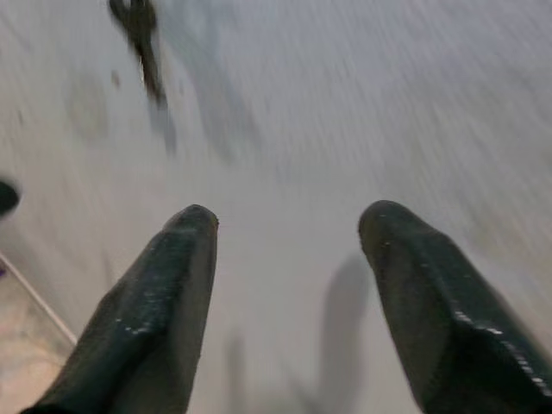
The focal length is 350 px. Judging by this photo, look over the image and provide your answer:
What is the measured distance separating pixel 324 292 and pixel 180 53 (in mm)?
129

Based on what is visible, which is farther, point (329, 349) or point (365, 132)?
point (329, 349)

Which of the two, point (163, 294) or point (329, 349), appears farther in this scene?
point (329, 349)

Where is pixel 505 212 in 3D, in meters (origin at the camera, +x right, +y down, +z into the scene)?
(0.068, 0.003, 0.100)

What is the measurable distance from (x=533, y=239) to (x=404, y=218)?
0.127ft

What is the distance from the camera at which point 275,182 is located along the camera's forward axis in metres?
0.158

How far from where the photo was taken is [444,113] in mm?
100

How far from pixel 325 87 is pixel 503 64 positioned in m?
0.053

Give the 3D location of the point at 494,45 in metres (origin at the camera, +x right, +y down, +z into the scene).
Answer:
(0.056, -0.039, 0.088)

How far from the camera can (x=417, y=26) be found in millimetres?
96

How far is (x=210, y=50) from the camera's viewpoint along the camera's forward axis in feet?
0.489

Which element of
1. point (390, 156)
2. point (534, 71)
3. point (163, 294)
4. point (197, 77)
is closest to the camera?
point (163, 294)

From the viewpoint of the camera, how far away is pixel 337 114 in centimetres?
12.3

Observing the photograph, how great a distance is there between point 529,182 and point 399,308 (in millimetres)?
53

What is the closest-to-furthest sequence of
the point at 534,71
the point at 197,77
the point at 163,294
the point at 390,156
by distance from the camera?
1. the point at 163,294
2. the point at 534,71
3. the point at 390,156
4. the point at 197,77

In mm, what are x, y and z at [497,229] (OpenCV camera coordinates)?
(67, 9, 104)

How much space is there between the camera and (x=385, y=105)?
11.0 cm

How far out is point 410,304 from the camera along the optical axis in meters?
0.071

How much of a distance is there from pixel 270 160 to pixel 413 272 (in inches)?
3.75

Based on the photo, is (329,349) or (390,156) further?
(329,349)

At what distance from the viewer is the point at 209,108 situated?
0.165 meters

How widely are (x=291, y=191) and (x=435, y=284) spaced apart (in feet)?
0.311

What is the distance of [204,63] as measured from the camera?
154 millimetres
